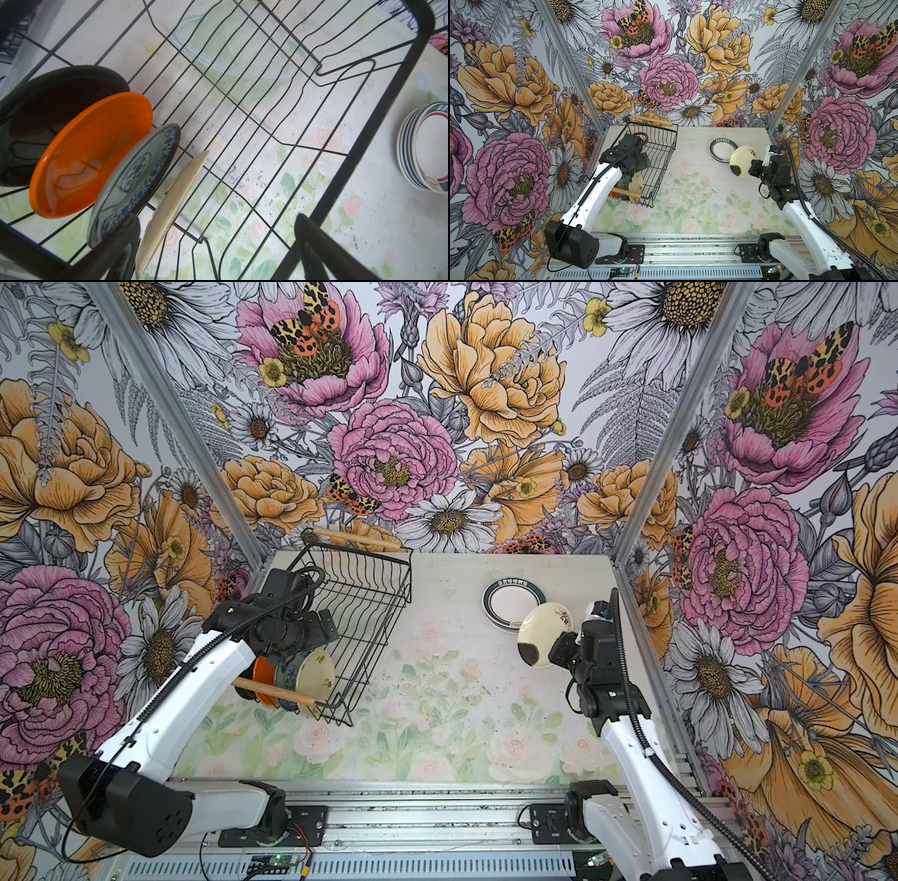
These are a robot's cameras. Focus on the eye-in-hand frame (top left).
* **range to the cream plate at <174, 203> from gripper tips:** 6 centimetres
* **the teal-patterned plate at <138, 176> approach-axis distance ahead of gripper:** 10 centimetres
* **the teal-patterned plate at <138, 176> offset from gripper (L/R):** left: 10 centimetres
